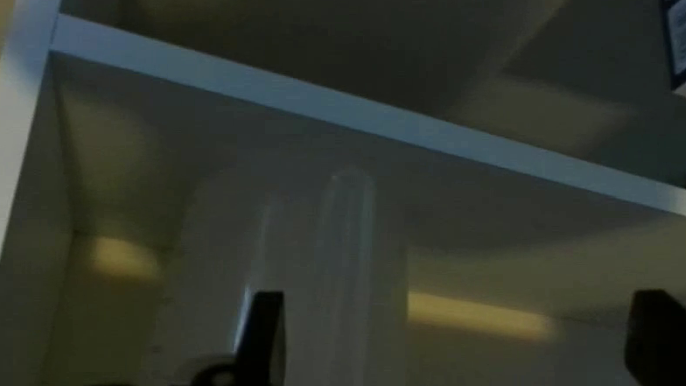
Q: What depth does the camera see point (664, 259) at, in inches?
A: 14.5 inches.
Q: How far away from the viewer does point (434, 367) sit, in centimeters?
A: 61.6 centimeters.
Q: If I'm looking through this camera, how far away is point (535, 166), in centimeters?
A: 25.9 centimeters.
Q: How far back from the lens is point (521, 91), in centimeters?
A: 60.0 centimeters.
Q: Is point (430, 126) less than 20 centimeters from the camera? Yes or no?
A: No.
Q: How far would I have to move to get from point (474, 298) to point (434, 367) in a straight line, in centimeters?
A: 8.2 centimeters.
